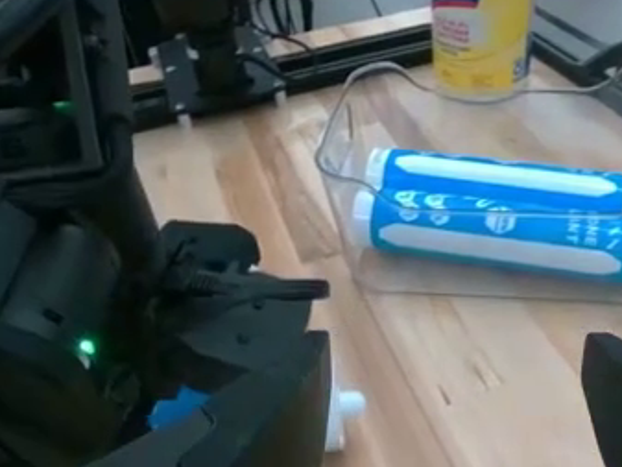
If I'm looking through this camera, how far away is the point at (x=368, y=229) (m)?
0.445 m
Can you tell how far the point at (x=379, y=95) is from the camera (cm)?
68.9 cm
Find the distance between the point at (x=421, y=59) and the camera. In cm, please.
73.3 cm
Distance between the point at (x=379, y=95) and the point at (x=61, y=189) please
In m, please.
0.540 m
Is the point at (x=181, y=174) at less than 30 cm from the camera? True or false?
false
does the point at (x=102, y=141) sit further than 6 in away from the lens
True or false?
true
